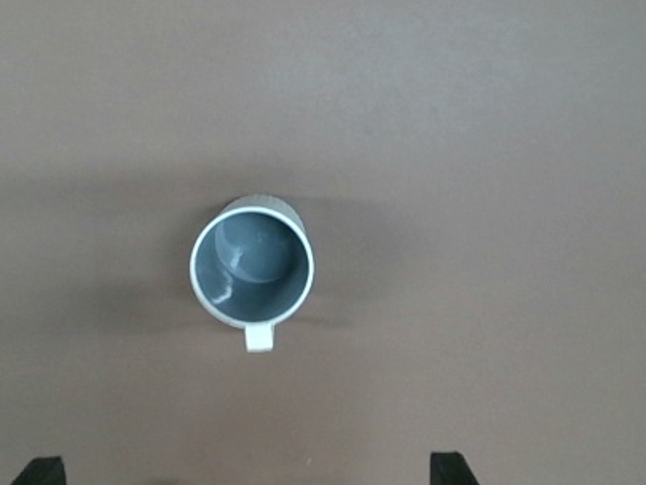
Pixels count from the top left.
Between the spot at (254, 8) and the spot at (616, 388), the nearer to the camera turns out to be the spot at (254, 8).
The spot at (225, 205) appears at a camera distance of 19.3 inches.
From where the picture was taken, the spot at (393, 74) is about 18.7 inches away.
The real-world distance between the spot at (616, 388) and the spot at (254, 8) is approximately 17.0 inches.
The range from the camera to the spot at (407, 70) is 18.7 inches.
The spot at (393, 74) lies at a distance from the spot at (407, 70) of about 0.4 inches.
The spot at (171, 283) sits 19.8 inches from the camera.
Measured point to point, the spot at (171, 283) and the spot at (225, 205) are 3.1 inches apart.
